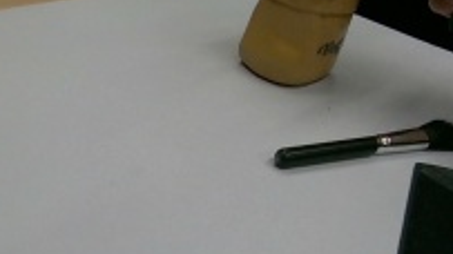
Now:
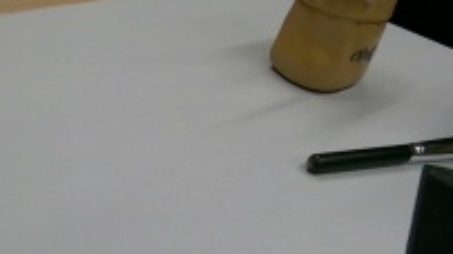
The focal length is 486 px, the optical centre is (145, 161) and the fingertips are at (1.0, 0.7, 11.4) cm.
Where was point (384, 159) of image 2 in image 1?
[351, 151]
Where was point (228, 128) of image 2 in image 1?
[198, 124]
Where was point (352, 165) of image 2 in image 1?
[319, 158]
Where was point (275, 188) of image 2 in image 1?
[246, 183]
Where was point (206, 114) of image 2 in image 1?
[176, 111]
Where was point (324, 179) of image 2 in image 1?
[292, 173]
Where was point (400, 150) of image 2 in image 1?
[366, 142]
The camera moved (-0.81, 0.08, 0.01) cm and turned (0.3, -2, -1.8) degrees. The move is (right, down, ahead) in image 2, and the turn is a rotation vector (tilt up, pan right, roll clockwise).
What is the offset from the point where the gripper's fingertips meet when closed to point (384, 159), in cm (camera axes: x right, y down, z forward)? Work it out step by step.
Match in image 1: (351, 151)
Lens distortion: small
With the camera's turn undone = (351, 151) rotated by (-0.3, 2, 1.8) degrees = (371, 160)
Disparity in x = 371 - 384 = -13 px
Pixels from centre = 371 - 145 = 226 px
Depth = (focal length · move right - pixels from centre · move ahead) / disparity = (486 · (-0.81) - 226 · 0.01) / (-13) = (-393.66 - 2.26) / (-13) = -395.92 / (-13) = 30.5 cm
Right of the camera = (x - centre x) · depth / focal length = (384 - 145) · 30.5 / 486 = 15.0 cm
Down from the camera = (y - centre y) · depth / focal length = (159 - 161) · 30.5 / 486 = -0.1 cm
Offset = (right, down, depth) - fingertips = (15.0, -0.1, 30.5) - (1.0, 0.7, 11.4) = (14.0, -0.8, 19.1) cm
Between the fingers? no
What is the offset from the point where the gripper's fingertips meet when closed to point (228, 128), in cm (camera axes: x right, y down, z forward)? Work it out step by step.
Match in image 1: (198, 124)
Lens distortion: small
With the camera's turn undone = (198, 124) rotated by (-0.3, 2, 1.8) degrees = (216, 128)
Disparity in x = 216 - 228 = -12 px
Pixels from centre = 216 - 145 = 71 px
Depth = (focal length · move right - pixels from centre · move ahead) / disparity = (486 · (-0.81) - 71 · 0.01) / (-12) = (-393.66 - 0.71) / (-12) = -394.37 / (-12) = 32.9 cm
Right of the camera = (x - centre x) · depth / focal length = (228 - 145) · 32.9 / 486 = 5.6 cm
Down from the camera = (y - centre y) · depth / focal length = (128 - 161) · 32.9 / 486 = -2.2 cm
Offset = (right, down, depth) - fingertips = (5.6, -2.2, 32.9) - (1.0, 0.7, 11.4) = (4.6, -2.9, 21.5) cm
Between the fingers? no
